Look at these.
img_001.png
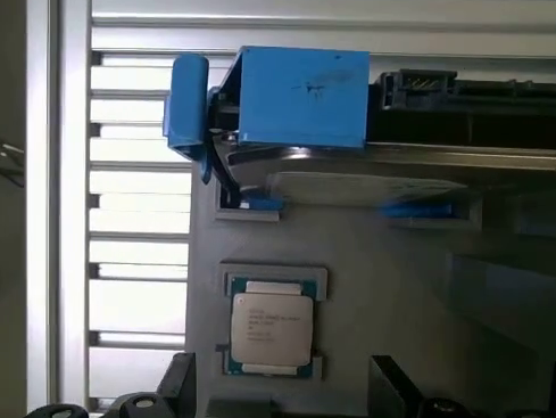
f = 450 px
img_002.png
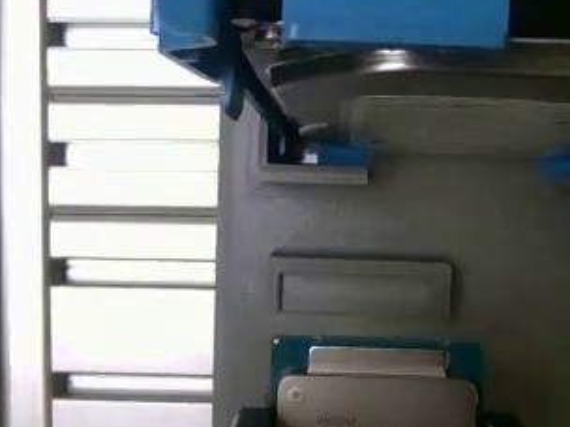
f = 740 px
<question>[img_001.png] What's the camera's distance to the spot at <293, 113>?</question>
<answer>9.2 cm from the camera.</answer>
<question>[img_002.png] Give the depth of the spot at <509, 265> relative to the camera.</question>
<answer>That's 23.4 cm.</answer>
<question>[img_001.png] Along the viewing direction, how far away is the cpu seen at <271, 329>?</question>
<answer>The camera is 23.1 cm from the cpu seen at <271, 329>.</answer>
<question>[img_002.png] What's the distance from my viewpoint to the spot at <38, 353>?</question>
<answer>It's 25.7 cm away.</answer>
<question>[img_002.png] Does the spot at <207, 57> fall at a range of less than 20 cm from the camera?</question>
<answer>yep</answer>
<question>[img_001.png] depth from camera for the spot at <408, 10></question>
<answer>It's about 25.8 cm away.</answer>
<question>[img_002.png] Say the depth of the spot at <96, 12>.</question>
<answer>Approximately 25.0 cm.</answer>
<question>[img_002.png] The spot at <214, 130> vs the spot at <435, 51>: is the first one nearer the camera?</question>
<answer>nope</answer>
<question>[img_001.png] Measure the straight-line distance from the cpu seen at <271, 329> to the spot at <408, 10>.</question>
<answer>That's roughly 18.9 cm.</answer>
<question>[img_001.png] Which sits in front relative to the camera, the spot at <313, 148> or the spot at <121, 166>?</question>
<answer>I'd say the spot at <313, 148>.</answer>
